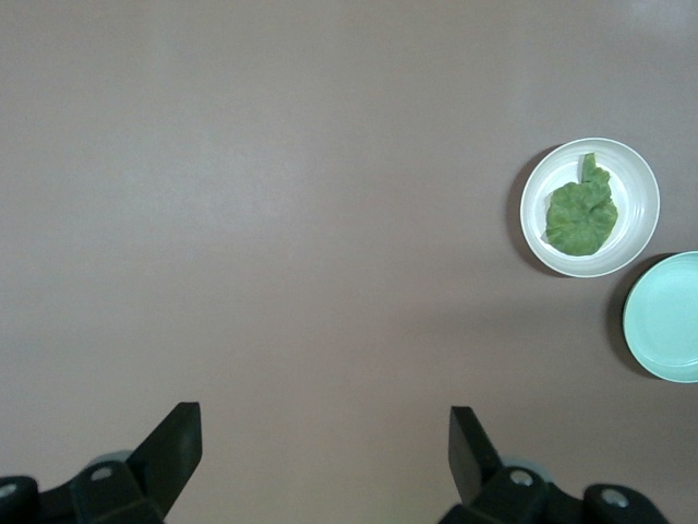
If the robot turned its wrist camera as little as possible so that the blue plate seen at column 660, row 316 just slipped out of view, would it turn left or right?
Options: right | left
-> left
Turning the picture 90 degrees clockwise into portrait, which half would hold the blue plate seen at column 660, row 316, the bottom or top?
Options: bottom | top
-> bottom
